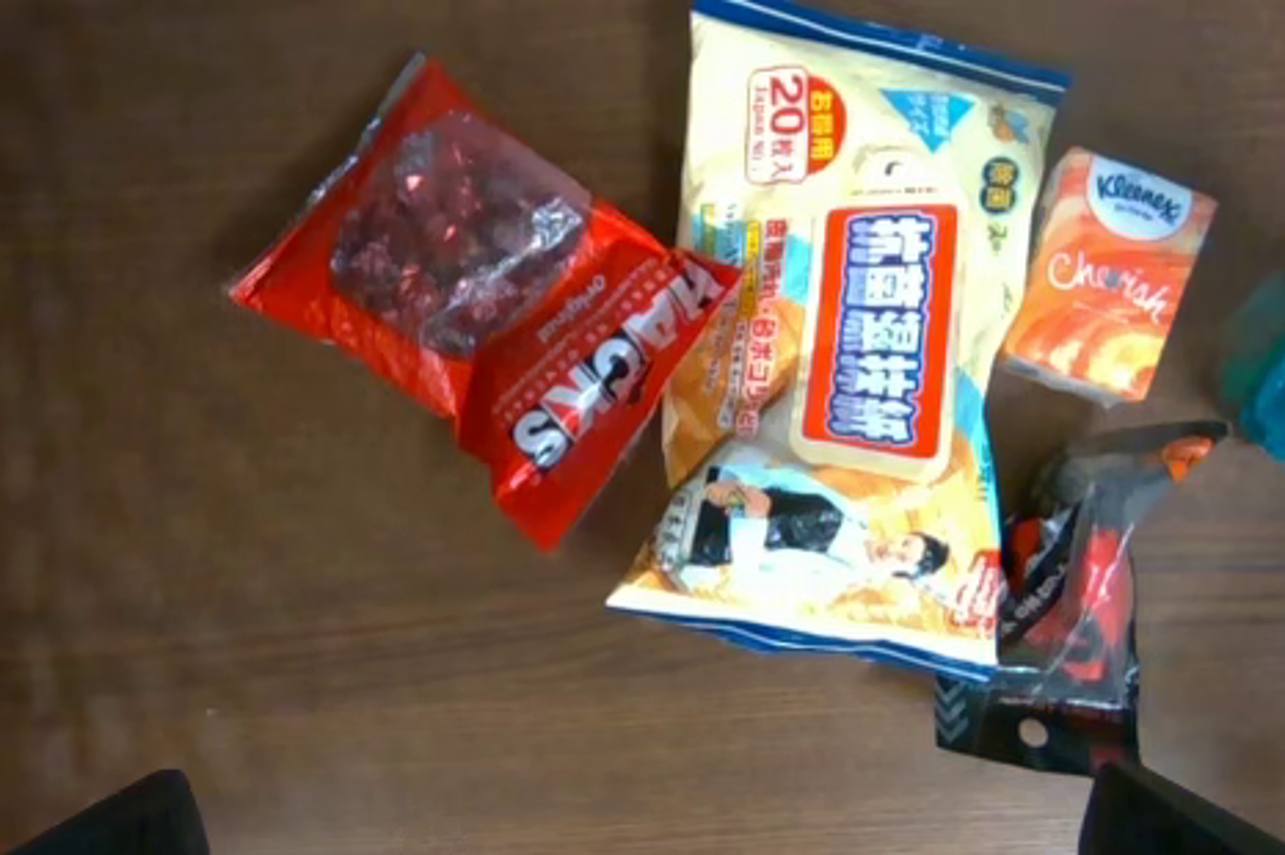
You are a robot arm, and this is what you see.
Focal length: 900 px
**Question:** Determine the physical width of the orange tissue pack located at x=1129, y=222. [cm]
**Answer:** 5.0 cm

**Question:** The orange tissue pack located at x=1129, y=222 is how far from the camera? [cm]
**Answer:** 30.0 cm

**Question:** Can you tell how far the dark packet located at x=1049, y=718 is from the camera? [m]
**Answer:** 0.319 m

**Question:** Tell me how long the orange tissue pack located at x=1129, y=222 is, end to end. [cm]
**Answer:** 7.7 cm

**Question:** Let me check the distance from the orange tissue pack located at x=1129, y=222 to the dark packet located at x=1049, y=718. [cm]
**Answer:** 17.4 cm

